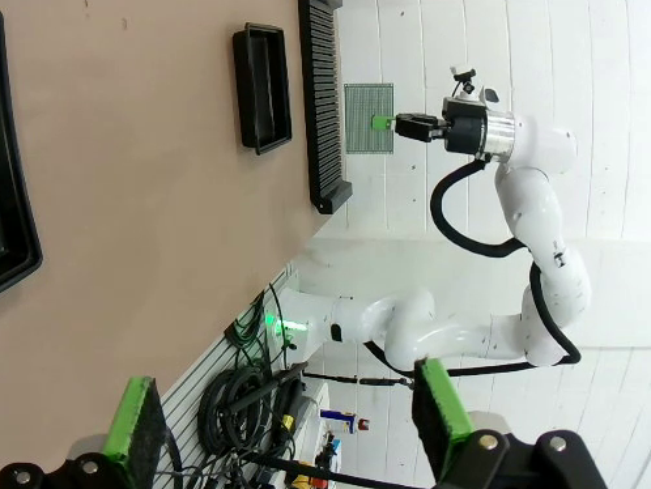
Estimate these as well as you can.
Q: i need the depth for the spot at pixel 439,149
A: About 203.9 cm.
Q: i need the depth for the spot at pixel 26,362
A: About 31.5 cm.
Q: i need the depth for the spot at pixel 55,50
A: About 32.1 cm.
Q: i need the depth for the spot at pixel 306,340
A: About 116.8 cm.
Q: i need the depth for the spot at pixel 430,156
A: About 206.0 cm.
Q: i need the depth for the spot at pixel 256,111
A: About 64.4 cm.
